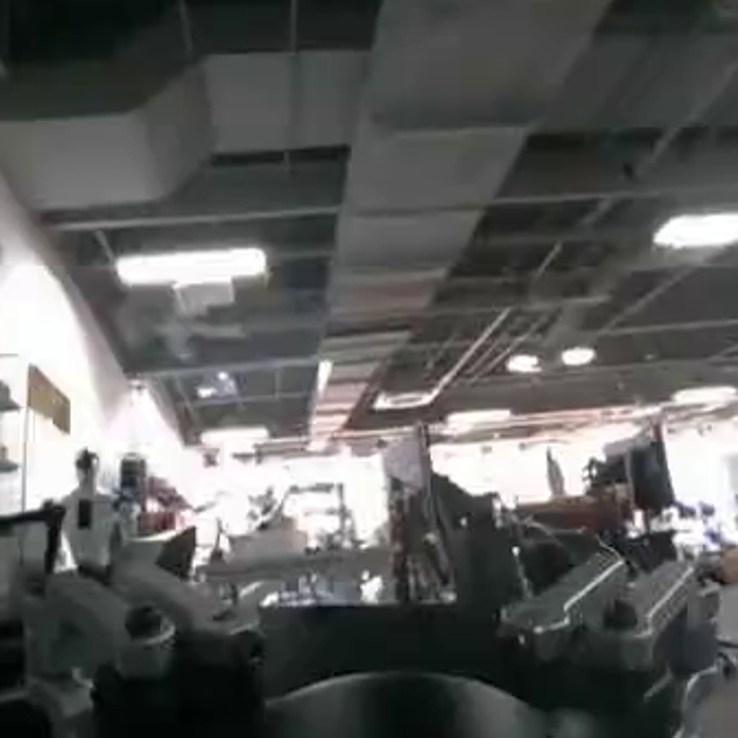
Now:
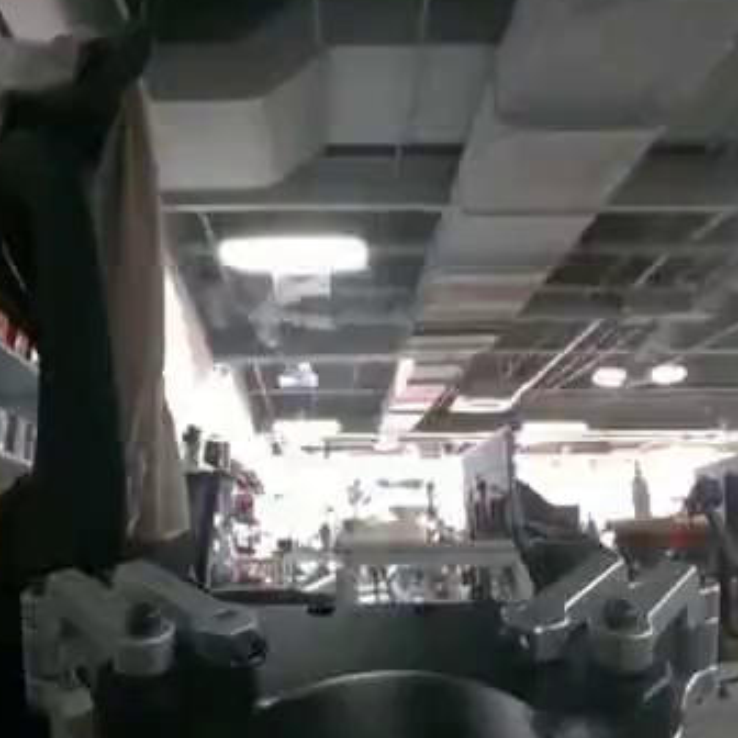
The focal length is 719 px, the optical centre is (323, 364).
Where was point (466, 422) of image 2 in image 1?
[393, 418]
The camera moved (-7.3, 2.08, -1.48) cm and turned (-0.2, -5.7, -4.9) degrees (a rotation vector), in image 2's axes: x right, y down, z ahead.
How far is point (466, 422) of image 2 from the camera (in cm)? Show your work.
In image 1: (393, 418)
Lens distortion: small
Without the rotation = (393, 418) rotated by (0.2, 5.7, 4.9) degrees = (461, 425)
Disparity in x = 461 − 466 = -5 px, too small to triangulate
Depth ≈ 399.2 cm
